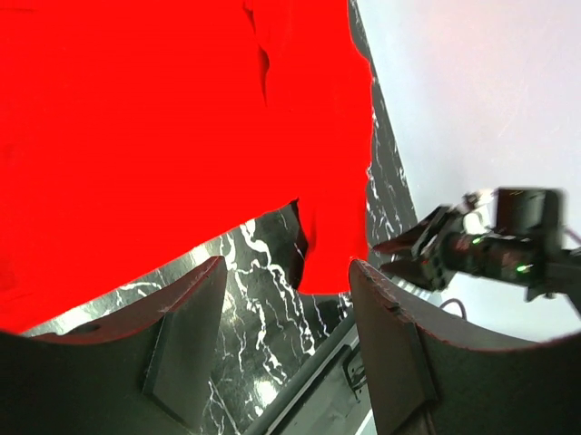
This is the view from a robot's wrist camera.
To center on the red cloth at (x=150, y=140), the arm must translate left.
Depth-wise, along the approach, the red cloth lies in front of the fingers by 7.5 inches.
